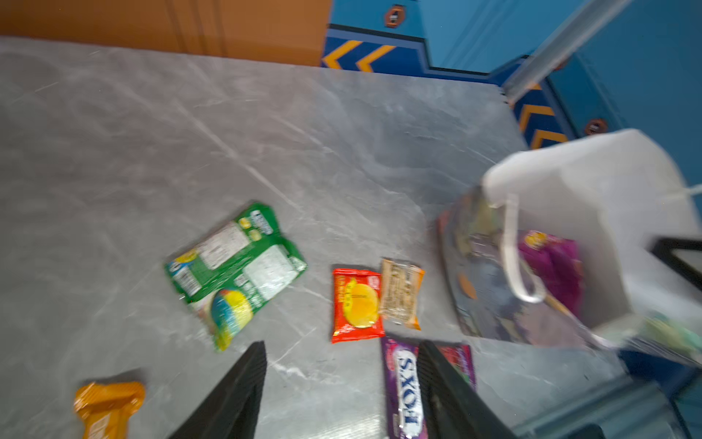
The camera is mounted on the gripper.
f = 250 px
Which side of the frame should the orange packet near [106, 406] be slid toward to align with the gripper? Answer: right
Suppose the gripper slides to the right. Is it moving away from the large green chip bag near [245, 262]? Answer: yes
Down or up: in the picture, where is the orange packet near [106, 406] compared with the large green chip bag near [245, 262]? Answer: down
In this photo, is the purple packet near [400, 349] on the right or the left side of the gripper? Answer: right
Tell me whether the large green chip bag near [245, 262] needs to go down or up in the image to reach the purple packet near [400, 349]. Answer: down
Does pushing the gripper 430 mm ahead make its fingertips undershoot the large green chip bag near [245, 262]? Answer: no
